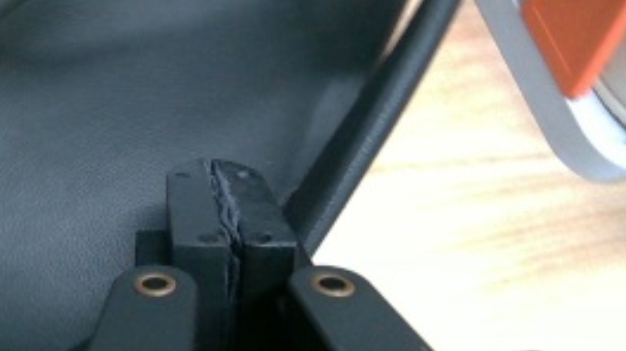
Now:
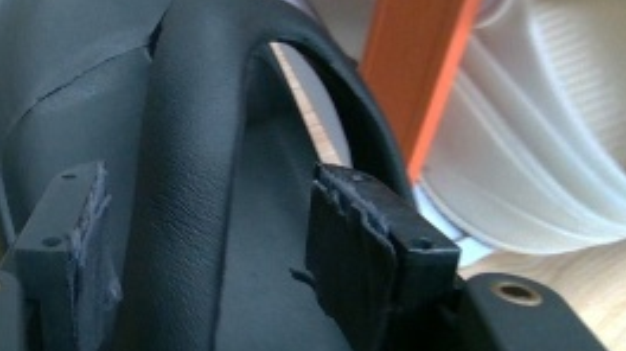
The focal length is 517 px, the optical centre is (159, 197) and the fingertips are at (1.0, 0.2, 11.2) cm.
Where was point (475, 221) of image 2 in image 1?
out of view
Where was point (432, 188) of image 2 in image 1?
[609, 89]
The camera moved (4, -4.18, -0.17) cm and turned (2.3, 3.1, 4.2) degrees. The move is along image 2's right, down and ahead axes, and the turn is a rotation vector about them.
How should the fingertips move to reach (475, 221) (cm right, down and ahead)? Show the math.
Match in image 1: out of view, so can't triangulate
Estimated depth ≈ 18.8 cm
Right of the camera = (x − centre x) × depth / focal length = (475 − 159) × 18.8 / 517 = 11.5 cm
Down from the camera = (y − centre y) × depth / focal length = (221 − 197) × 18.8 / 517 = 0.9 cm
From the fingertips = (right, down, depth) − fingertips = (11.5, 0.9, 18.8) − (1.0, 0.2, 11.2) = (10.5, 0.7, 7.6) cm
Would the fingertips close on that exact spot? no
